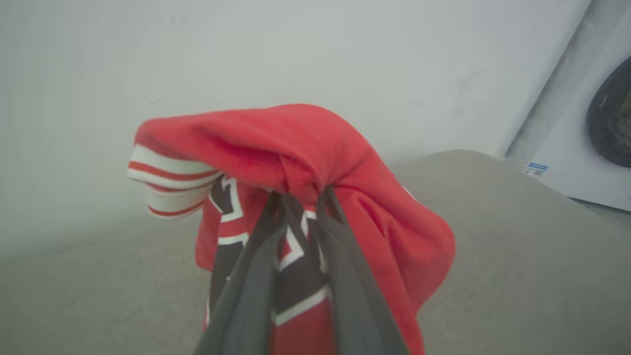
Q1. delta depth the white appliance seen at <581, 147> vs the spot at <557, 248> (m)?
A1. Approximately 0.521 metres

Q2. which of the spot at <113, 172> and the spot at <396, 62> does the camera see from farther away
A2. The spot at <396, 62>

Q3. Depth reading at the spot at <457, 292> (m)?
A3. Approximately 0.286 metres

Q4. Answer this for the image: the spot at <163, 293> closer to the camera than the spot at <553, 204>? Write 1 for yes and 0 for no.
A4. 1

Q5. Measure how far the white appliance seen at <581, 147> and the spot at <113, 172> are from each other. Answer in m.
A5. Approximately 1.468 metres

